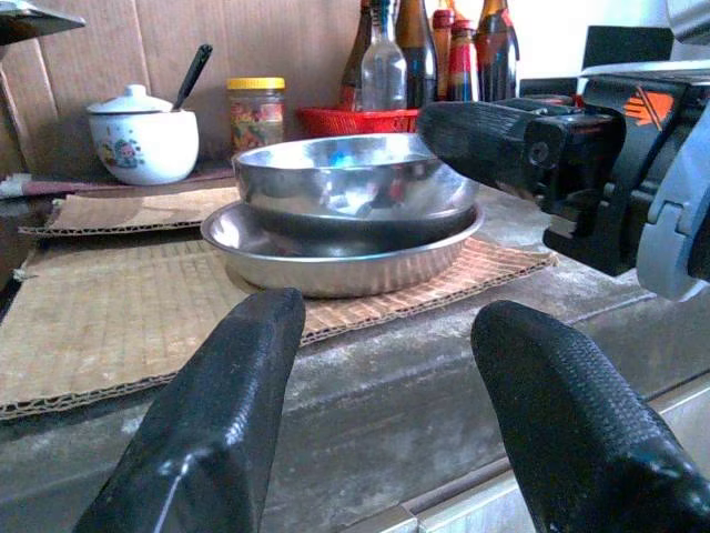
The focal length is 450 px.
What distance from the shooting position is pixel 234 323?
80 mm

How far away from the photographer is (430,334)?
8.19 inches

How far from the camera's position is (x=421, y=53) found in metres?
0.557

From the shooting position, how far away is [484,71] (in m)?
0.581

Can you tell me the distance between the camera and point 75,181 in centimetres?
51.7

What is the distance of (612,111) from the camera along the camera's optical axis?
0.132 meters

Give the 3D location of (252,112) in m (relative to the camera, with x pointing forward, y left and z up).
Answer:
(0.564, 0.134, 0.192)

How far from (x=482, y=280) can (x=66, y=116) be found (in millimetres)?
559

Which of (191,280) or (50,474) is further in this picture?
(191,280)

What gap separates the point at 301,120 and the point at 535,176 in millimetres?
582

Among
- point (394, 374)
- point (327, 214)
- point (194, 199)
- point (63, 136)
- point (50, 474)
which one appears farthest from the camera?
point (63, 136)

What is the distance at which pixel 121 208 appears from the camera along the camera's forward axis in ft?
1.288

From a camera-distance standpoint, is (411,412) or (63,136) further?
(63,136)

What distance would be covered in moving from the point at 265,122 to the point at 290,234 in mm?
384

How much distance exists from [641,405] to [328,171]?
0.549 feet

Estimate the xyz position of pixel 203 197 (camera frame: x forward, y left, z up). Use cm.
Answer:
(42.2, 14.6, 6.5)

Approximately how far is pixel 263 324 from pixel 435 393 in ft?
0.435

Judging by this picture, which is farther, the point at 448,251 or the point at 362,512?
the point at 448,251

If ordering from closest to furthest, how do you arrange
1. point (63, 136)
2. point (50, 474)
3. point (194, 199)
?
point (50, 474)
point (194, 199)
point (63, 136)

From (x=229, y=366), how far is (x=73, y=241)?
321 mm

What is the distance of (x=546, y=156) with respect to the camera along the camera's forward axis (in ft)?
0.438

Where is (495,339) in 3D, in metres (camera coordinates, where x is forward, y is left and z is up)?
(0.096, -0.029, -0.016)

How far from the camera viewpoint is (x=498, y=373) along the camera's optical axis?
93 millimetres
